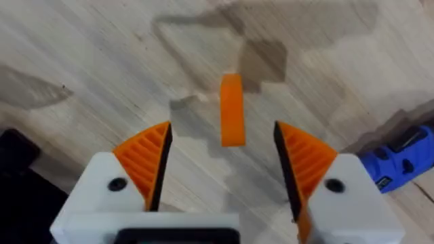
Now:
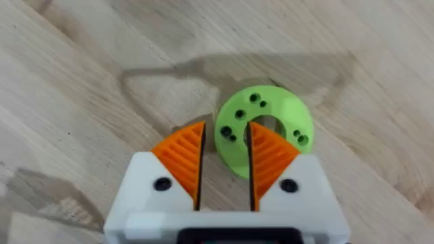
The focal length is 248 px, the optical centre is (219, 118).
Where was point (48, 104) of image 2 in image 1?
out of view
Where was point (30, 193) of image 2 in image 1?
out of view
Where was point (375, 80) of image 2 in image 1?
out of view
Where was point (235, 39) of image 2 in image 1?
out of view
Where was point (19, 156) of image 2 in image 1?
out of view
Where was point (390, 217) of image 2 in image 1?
[387, 12]
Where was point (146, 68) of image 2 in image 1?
out of view
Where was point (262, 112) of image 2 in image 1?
out of view
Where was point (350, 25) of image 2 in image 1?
out of view
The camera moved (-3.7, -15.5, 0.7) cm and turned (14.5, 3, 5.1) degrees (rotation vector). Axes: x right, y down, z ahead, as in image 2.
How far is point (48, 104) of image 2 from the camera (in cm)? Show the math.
Same point in image 1: out of view, so can't triangulate
Estimated depth ≈ 23.4 cm
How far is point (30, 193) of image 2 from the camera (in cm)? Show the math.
Same point in image 1: out of view, so can't triangulate
Estimated depth ≈ 24.5 cm
